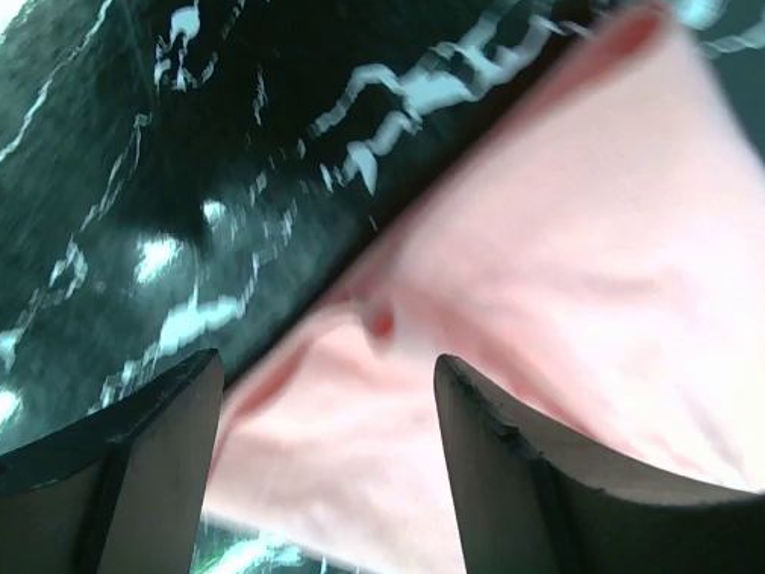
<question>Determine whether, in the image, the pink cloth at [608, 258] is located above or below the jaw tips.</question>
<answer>above</answer>
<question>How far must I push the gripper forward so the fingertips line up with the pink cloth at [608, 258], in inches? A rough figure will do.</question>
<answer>about 2 in</answer>
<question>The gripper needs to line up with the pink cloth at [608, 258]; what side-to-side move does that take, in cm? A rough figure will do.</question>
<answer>right: 9 cm</answer>
